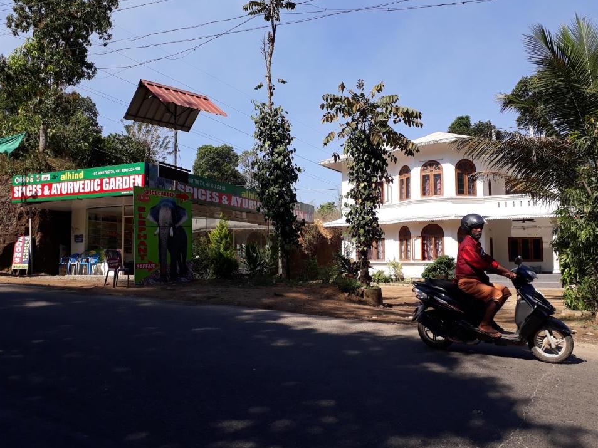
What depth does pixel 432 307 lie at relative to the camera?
20.7ft

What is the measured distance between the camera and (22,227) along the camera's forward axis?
781 inches

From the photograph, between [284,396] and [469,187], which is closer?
[284,396]

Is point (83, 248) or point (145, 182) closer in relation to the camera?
point (145, 182)

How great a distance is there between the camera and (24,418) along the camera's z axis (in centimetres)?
404

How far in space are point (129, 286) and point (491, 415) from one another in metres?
12.4

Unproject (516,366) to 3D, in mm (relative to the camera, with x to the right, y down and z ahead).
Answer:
(2517, 1644, 5565)

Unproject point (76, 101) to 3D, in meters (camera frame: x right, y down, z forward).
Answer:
(-13.06, -7.20, 28.82)

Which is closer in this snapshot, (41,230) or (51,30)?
(41,230)

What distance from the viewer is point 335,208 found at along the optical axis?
38.7 metres

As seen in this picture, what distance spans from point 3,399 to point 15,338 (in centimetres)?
252

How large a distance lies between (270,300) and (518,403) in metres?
7.50

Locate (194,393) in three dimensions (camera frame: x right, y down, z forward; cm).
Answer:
(-97, 158, 451)

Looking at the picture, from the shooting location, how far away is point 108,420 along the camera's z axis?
3945 millimetres

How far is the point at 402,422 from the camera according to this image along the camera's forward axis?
3.85 meters

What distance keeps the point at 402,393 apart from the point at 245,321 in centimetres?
410

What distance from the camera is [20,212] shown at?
20.0m

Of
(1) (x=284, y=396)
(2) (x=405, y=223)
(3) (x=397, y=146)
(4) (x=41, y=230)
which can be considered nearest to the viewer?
(1) (x=284, y=396)

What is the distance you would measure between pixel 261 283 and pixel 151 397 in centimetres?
977

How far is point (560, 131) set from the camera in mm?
10840

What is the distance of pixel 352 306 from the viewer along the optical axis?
11344 mm

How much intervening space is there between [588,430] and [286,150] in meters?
12.3

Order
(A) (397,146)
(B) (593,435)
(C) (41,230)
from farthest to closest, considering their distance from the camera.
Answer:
(C) (41,230), (A) (397,146), (B) (593,435)
